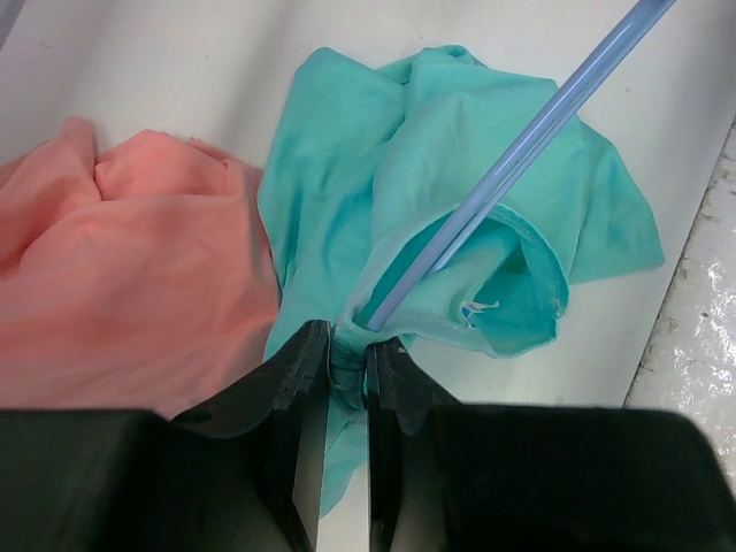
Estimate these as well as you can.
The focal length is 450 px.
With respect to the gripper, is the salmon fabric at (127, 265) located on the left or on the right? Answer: Left.
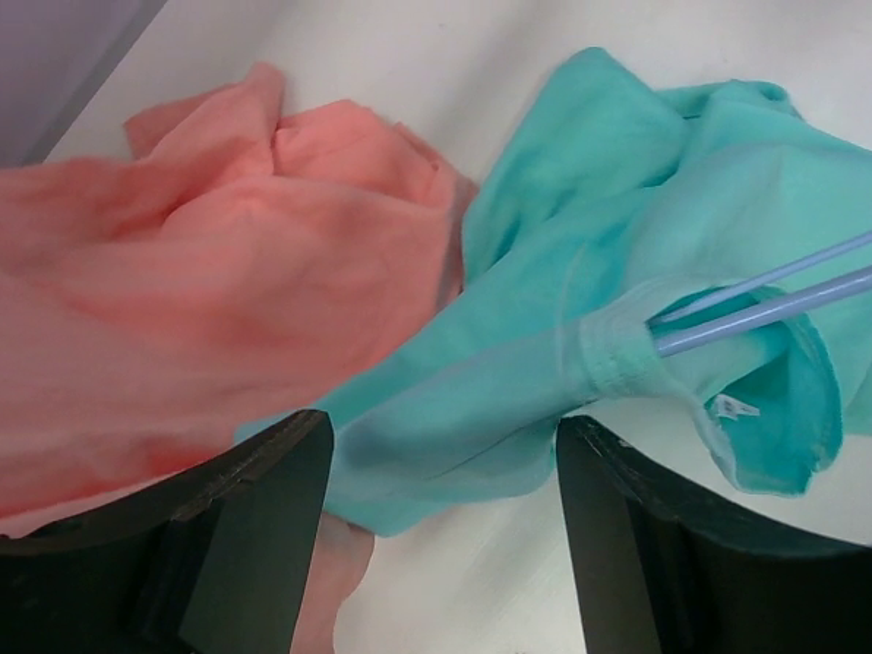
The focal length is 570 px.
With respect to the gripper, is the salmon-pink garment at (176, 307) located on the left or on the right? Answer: Left.
